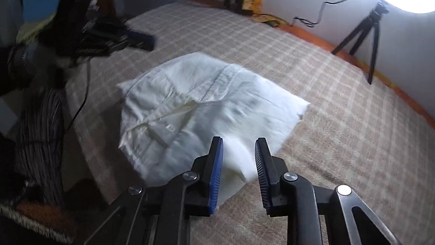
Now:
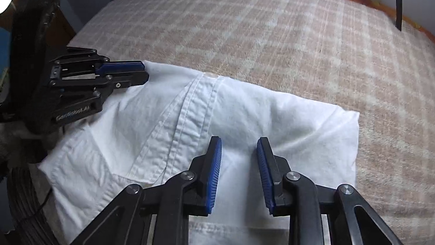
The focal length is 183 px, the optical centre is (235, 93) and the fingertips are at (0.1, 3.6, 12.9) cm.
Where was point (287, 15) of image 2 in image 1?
[290, 57]
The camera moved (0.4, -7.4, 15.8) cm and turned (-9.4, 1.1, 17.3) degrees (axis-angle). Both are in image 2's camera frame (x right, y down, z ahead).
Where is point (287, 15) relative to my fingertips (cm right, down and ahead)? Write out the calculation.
Match in image 1: (290, 57)
Lens distortion: too large to triangulate
Depth by eye ≈ 24.3 cm
Right of the camera ≈ 7.6 cm
Down from the camera ≈ -11.5 cm
From the fingertips = (right, down, depth) - fingertips = (7.6, -11.5, 24.3) - (0.1, 3.6, 12.9) = (7.5, -15.1, 11.4) cm
Between the fingers? no
